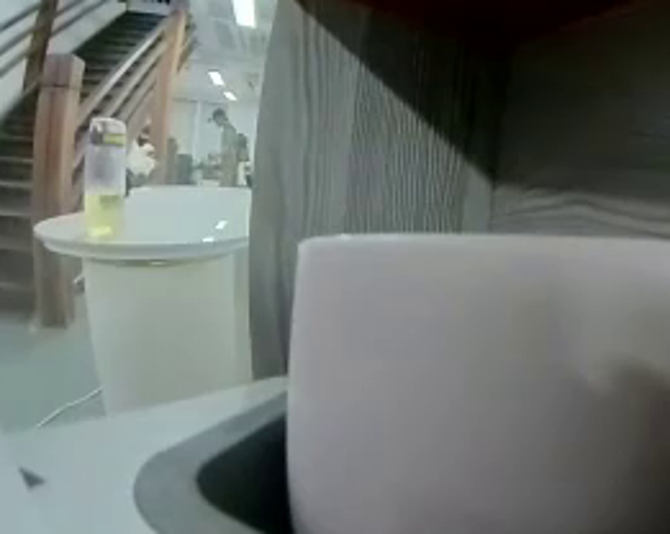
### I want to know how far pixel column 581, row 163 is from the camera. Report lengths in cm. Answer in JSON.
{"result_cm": 14.3}

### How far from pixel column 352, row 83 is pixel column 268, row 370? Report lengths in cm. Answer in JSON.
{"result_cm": 15.5}

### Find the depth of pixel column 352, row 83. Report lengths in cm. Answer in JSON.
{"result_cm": 19.2}

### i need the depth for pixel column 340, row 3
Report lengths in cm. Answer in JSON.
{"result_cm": 17.9}

